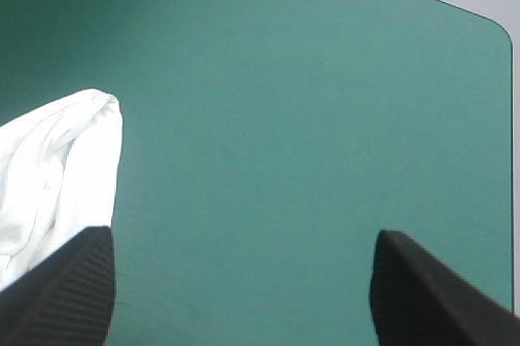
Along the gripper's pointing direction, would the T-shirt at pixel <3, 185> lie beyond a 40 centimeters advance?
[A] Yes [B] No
B
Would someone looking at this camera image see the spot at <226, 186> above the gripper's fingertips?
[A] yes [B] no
A
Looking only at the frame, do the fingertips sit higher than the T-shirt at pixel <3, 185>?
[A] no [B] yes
A
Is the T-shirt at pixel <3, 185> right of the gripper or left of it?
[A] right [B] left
B
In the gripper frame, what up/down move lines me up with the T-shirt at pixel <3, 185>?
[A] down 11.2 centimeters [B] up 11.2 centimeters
A
